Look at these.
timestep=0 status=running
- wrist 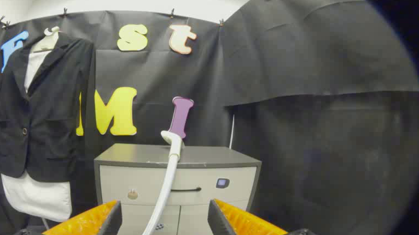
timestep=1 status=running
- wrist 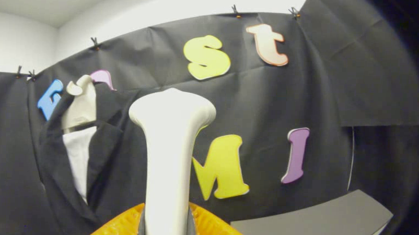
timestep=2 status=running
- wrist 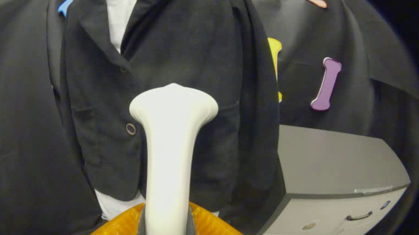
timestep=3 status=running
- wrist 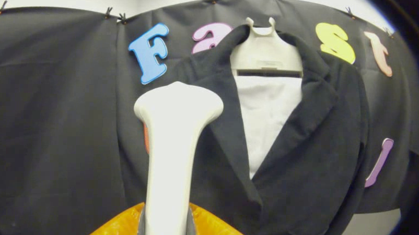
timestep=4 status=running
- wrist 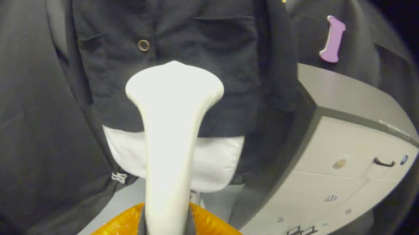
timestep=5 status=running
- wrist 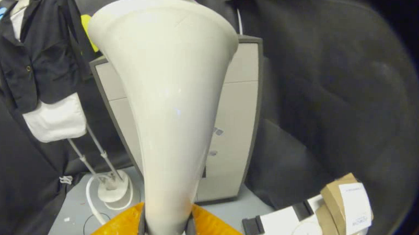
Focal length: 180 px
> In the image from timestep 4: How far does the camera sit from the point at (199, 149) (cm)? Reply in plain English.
The camera is 33.8 cm from the point at (199, 149).
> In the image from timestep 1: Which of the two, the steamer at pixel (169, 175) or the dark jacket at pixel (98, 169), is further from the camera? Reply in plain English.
It's the dark jacket.
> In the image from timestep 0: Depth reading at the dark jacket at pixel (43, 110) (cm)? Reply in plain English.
38.4 cm from the camera.
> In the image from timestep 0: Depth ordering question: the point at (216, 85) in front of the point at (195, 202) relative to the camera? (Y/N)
N
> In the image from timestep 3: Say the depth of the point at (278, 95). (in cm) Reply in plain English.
It's 27.8 cm away.
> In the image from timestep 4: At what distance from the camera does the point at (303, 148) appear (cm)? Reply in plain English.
The depth is 29.0 cm.
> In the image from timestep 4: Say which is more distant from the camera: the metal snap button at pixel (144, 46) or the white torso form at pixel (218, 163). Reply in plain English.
the white torso form
